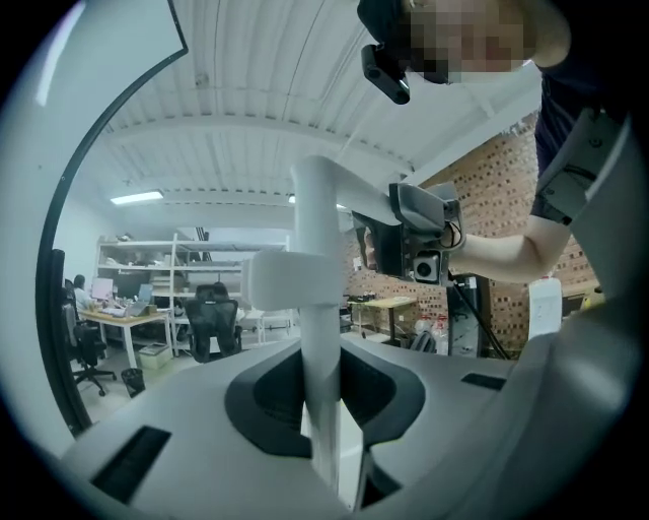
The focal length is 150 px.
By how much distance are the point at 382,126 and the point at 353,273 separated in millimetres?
3161

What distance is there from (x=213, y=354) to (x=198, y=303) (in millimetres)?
542

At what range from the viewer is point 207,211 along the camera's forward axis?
8.908 ft

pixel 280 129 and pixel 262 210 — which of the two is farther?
pixel 262 210

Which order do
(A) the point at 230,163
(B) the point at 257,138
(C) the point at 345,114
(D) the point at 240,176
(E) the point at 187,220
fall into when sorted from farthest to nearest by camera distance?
(E) the point at 187,220 → (D) the point at 240,176 → (A) the point at 230,163 → (B) the point at 257,138 → (C) the point at 345,114

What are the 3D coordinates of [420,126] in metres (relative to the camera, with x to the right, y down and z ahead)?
(1.329, -1.689, 1.438)

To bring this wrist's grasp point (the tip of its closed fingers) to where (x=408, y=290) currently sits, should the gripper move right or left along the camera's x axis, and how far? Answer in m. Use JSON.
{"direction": "right", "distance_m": 1.482}

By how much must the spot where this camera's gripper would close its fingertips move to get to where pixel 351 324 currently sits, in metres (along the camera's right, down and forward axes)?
(0.712, 1.530, 3.129)

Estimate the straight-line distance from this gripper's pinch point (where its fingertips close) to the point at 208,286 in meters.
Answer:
1.637

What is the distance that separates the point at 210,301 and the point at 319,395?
164.7cm

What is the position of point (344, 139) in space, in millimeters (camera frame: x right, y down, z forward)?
(323, -1498, 1706)

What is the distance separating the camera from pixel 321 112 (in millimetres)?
1360

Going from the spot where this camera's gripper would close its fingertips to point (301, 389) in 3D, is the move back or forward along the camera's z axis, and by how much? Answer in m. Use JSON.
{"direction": "back", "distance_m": 0.031}

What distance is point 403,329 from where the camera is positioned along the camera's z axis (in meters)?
2.346

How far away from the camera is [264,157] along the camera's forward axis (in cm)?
197.5

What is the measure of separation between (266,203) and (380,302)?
281.6 centimetres

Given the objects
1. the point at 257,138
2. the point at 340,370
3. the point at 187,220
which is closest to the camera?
the point at 340,370

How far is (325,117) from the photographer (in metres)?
1.430

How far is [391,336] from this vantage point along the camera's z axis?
2.179 m

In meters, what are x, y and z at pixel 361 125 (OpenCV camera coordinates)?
(0.452, -1.389, 1.325)

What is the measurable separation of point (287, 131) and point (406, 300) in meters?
2.803

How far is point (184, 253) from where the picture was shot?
2.395 metres

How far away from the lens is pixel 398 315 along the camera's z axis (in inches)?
97.77

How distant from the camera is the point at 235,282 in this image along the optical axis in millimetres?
3580

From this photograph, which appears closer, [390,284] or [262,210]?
[390,284]

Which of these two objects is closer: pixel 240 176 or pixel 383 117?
pixel 383 117

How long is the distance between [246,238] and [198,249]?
173.4cm
